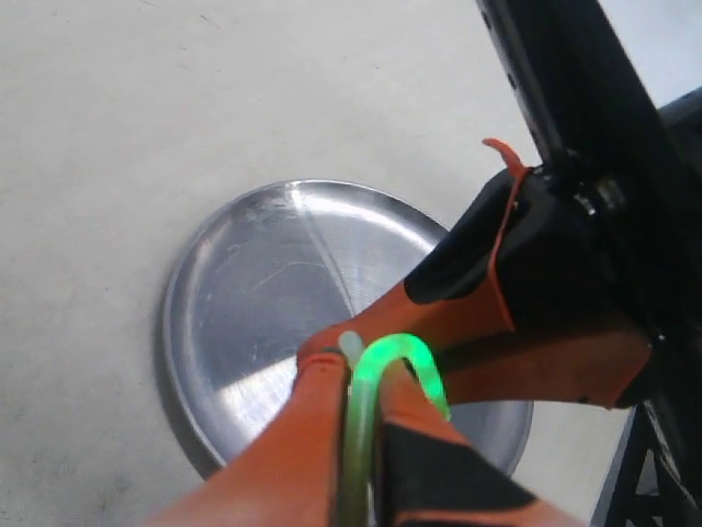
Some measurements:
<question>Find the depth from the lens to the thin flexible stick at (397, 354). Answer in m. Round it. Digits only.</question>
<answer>0.10</answer>
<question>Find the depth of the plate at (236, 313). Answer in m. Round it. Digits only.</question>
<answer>0.37</answer>
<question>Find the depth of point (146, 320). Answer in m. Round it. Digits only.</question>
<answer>0.34</answer>
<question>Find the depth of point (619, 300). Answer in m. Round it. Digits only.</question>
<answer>0.13</answer>
